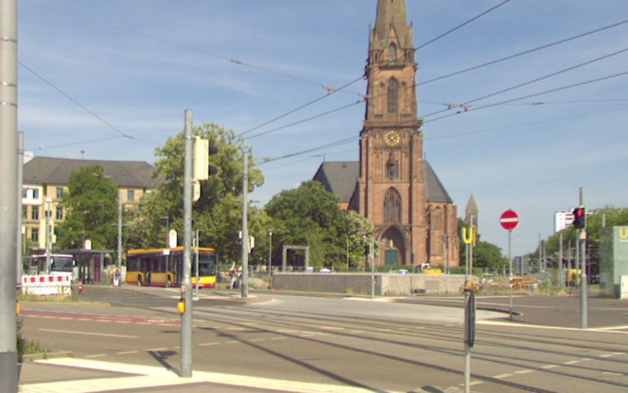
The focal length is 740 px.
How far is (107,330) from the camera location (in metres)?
17.0

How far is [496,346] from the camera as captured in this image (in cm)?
1548

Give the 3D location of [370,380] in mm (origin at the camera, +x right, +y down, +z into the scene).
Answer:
(729, 2397, 10029)

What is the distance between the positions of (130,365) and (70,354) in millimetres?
1326

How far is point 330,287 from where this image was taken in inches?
2055

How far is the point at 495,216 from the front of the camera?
76.1 feet

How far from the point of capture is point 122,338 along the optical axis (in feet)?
48.9

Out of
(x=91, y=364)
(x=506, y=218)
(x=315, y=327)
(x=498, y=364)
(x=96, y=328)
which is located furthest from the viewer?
(x=506, y=218)

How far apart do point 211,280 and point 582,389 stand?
42.0 meters

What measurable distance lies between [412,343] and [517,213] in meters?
9.02

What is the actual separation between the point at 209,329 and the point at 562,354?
8.04m

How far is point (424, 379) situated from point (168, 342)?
6.08 meters

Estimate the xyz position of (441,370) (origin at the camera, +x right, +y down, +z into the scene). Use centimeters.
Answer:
(181, 246, 1101)

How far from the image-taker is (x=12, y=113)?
7615 mm

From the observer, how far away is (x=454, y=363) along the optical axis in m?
11.9

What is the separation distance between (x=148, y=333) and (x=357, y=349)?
5110 millimetres

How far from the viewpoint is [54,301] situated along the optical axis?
28.7 metres

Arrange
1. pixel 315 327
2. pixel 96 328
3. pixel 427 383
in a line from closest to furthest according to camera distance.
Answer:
pixel 427 383 < pixel 96 328 < pixel 315 327

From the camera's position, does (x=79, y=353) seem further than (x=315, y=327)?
No

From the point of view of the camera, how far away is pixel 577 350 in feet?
47.8

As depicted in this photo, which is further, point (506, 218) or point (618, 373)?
point (506, 218)

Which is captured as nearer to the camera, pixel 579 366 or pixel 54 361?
pixel 54 361

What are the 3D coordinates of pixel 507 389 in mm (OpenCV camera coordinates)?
(2307, 2300, 9379)
